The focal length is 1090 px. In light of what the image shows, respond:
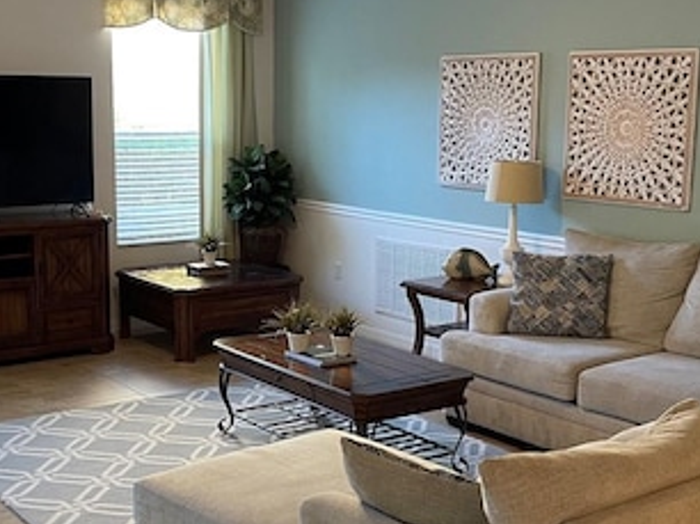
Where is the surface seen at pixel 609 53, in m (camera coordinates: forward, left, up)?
(5.71, -1.32, 1.06)

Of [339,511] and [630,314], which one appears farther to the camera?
[630,314]

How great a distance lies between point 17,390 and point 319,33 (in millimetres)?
3231

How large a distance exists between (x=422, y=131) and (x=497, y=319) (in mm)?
1840

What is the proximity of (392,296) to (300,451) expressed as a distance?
12.0ft

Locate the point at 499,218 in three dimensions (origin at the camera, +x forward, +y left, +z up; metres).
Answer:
(6.39, -0.86, 0.25)

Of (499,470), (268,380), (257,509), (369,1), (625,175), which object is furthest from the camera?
(369,1)

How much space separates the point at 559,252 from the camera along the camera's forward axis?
237 inches

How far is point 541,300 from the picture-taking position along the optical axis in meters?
5.35

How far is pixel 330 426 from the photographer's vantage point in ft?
17.9

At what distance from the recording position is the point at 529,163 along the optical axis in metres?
5.92

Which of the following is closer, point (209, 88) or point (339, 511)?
point (339, 511)

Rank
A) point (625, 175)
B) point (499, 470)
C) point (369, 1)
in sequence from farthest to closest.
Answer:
point (369, 1) → point (625, 175) → point (499, 470)

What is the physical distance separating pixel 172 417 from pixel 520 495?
3567 mm

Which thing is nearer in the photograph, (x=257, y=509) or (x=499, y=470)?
(x=499, y=470)

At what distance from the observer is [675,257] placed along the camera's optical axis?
5.27 metres

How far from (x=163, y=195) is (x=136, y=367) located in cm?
152

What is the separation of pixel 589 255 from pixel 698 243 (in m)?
0.51

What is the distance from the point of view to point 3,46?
6.75 metres

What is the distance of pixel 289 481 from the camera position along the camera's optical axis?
10.6ft

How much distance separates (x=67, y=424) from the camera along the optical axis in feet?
17.7

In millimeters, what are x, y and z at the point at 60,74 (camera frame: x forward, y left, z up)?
(6998, 1882, 1219)

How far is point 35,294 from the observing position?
21.4 feet
